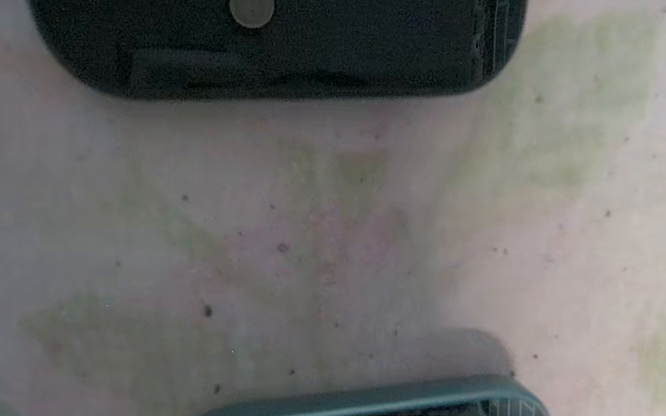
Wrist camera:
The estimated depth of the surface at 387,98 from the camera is 88 millimetres.
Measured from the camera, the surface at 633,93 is 102 millimetres away.
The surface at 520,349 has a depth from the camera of 103 millimetres.
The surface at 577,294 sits 105 millimetres from the camera.
